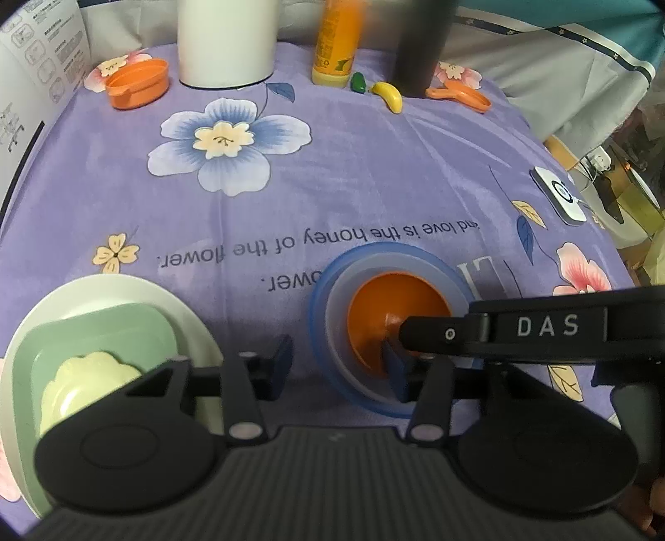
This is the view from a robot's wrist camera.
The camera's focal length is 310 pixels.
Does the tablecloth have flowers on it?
Yes, it has a floral pattern.

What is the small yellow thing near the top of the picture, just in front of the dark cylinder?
It looks like a small toy banana.

Determine whether the green square dish located at [104, 328] is located at a distance greater than 31 centimeters from the camera.
No

What is the depth value of the spot at [91, 137]?
25.8 centimeters

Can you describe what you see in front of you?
I see a table covered with a purple floral cloth, with stacked dishes and bowls at the left and centre. Along the far side are a white cylindrical container, an orange bottle, a dark cylinder, small orange dishes and a little yellow banana-shaped object. My black gripper is in the foreground.

